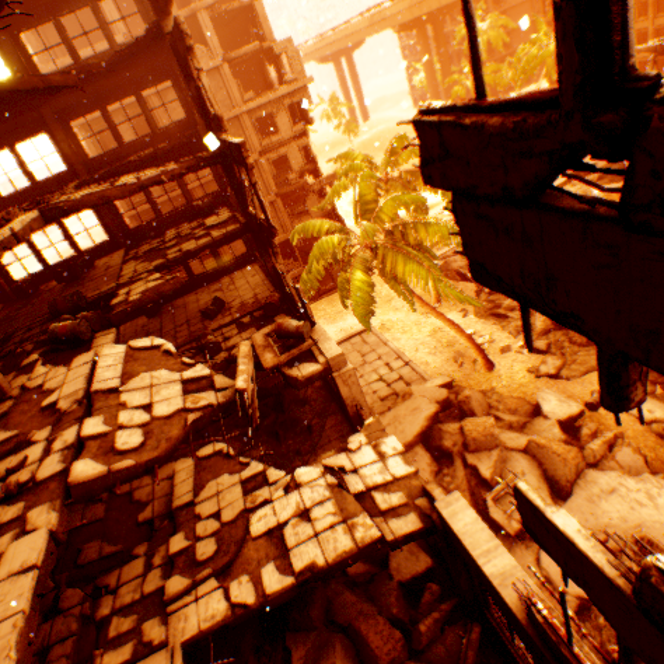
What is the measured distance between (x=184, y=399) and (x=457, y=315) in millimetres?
22937

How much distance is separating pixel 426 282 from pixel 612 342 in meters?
17.2

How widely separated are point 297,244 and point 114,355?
26.5 m

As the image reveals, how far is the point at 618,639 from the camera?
3.79 meters

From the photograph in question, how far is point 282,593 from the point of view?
7.39 meters

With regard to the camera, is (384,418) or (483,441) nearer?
(483,441)

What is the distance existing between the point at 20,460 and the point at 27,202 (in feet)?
43.5

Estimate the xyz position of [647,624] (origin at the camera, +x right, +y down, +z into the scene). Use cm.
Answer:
(204, 190, 324)

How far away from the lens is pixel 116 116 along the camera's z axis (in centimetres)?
2680

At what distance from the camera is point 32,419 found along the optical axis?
26.2 feet

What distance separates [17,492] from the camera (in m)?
6.20

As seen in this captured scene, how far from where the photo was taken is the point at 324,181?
33320mm

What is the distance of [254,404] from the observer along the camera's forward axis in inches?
343

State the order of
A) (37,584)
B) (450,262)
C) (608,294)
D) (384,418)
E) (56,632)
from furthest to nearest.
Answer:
(450,262) > (384,418) > (56,632) > (37,584) > (608,294)

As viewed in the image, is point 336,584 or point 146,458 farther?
point 336,584

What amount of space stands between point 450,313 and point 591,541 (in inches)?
1025

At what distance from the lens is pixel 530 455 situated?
17142 millimetres

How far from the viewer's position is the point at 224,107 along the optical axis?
94.6 feet

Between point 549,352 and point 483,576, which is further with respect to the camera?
point 549,352

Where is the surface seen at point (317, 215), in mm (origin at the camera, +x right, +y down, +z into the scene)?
(-1245, -9097, 34197)

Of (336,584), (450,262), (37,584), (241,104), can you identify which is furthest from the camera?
(450,262)

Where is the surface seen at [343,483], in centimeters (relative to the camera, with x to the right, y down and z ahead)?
(19, 291, 887)

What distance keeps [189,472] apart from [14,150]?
13.7 meters
